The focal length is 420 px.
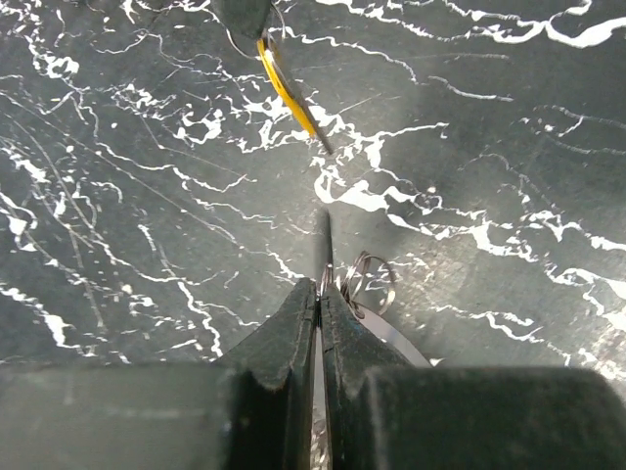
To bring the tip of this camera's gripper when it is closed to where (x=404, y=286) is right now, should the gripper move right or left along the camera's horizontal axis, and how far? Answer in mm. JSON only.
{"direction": "right", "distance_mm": 50}

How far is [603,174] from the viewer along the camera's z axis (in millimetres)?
218

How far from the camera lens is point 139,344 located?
0.291 m

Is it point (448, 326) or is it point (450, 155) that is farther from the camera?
point (450, 155)

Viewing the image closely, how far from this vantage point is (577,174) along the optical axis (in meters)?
0.223

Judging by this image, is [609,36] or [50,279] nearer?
[609,36]

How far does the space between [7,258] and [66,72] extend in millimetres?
182

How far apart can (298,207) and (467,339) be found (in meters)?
0.129

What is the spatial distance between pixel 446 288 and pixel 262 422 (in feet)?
0.654

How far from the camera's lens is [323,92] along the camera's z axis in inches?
11.65

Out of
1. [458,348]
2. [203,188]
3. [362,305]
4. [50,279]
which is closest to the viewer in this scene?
[458,348]

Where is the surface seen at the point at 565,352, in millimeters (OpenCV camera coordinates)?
(124, 58, 202)

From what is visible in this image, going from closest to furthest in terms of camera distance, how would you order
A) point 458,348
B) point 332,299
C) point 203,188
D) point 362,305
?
point 332,299, point 458,348, point 362,305, point 203,188

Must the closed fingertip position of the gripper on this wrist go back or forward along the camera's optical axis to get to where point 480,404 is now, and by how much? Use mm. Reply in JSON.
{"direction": "back", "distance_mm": 119}

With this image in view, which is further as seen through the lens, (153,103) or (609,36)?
(153,103)

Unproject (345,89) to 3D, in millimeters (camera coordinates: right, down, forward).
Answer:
(23, -99, 290)

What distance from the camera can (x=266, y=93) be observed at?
1.028ft

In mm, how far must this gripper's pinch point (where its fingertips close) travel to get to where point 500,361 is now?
121

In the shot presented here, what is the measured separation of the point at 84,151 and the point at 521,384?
1.324 ft

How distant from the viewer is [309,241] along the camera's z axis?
0.267 m

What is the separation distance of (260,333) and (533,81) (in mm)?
236

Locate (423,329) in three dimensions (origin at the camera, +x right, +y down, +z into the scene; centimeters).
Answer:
(6.0, 5.1, 22.8)

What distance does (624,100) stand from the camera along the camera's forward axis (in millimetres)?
224

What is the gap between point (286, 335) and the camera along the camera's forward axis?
0.302 feet

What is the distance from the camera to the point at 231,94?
325 millimetres

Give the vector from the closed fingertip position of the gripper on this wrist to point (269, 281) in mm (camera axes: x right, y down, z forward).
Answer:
(-29, 10, 120)

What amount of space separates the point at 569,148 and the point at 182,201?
253 mm
